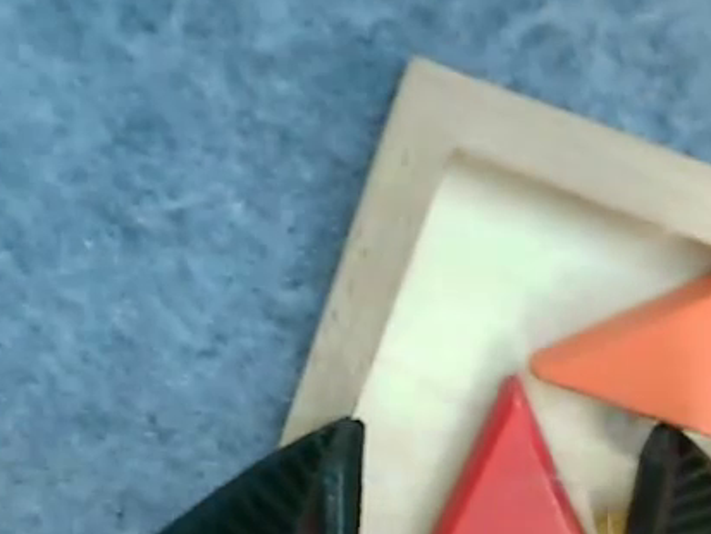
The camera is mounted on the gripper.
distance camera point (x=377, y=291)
roughly 12.5 cm
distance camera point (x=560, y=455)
roughly 13.6 cm
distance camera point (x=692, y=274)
roughly 12.5 cm
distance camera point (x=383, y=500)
roughly 14.1 cm
